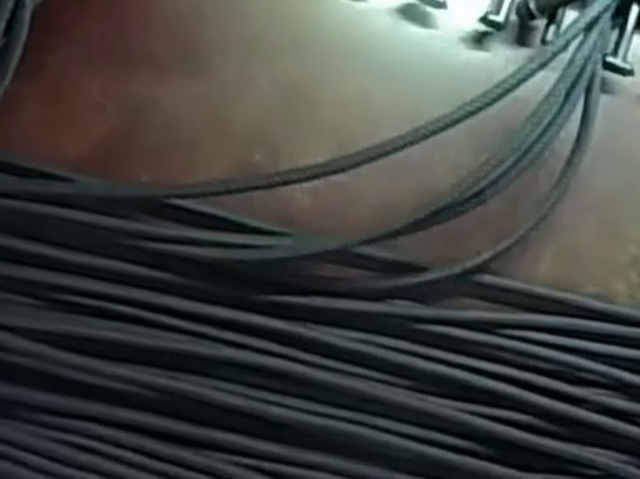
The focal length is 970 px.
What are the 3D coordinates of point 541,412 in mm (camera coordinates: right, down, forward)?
(67, 52, 287)

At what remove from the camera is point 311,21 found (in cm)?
28.7

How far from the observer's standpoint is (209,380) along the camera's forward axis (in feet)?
0.949

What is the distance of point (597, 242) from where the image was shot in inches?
11.61

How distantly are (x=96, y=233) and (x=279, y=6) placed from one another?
84 millimetres

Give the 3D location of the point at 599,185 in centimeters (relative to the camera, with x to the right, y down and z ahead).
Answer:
(8.7, -1.7, 29.4)

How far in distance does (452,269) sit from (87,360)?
10.7 centimetres

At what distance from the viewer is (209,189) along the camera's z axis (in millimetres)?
277

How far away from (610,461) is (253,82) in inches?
6.11

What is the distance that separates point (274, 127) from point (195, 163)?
2.5 centimetres

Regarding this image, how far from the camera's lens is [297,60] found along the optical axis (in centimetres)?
28.8

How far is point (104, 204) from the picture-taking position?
0.925 ft

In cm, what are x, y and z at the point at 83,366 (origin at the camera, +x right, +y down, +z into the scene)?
(-6.5, 3.6, 28.6)

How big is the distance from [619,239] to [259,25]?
128 mm

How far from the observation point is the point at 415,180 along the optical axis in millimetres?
294

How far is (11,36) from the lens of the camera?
26.8cm

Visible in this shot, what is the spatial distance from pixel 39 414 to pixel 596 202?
17.3 cm

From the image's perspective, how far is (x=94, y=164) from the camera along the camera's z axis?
293mm
